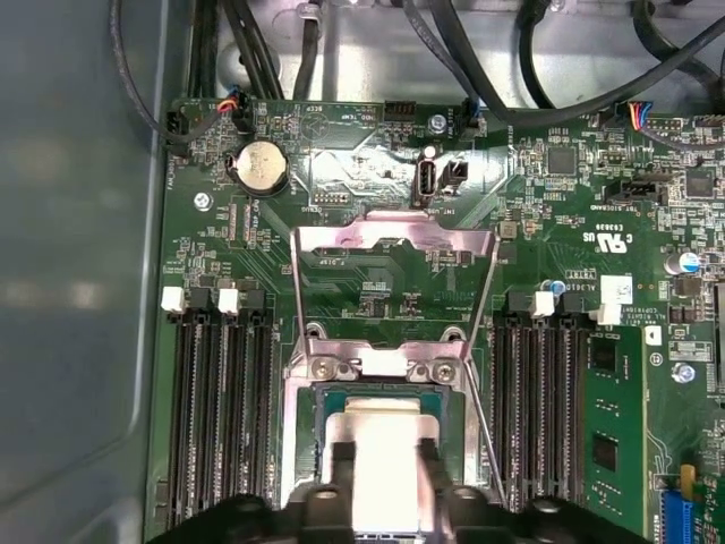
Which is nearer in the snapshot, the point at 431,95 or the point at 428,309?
the point at 428,309

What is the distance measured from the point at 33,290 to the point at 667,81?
25.6cm

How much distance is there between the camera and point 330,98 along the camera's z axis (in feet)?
0.658

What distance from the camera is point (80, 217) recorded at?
133mm

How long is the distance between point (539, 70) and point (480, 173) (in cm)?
6.2

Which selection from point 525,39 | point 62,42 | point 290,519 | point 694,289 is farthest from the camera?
point 525,39

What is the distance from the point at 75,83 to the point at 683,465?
0.251 m

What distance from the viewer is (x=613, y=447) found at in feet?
0.505

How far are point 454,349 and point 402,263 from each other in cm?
3.9

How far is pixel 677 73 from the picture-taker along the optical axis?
7.81 inches

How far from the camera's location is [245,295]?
16.5 cm

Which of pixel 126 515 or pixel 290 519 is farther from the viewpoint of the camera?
pixel 126 515

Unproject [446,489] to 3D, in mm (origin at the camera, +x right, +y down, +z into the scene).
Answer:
(22, 53, 112)

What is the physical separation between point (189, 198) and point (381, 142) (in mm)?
81

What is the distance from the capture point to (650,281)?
0.181m

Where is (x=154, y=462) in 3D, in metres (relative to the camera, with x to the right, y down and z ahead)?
(-0.079, 0.072, 0.171)

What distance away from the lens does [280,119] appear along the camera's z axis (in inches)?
7.28

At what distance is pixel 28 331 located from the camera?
11.3 cm

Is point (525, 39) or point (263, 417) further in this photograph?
point (525, 39)

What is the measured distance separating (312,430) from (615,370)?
112mm

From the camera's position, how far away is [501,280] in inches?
7.08

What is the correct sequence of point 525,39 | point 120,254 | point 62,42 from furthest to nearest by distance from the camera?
point 525,39
point 120,254
point 62,42

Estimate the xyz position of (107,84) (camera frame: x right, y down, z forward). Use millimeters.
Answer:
(-82, -62, 144)
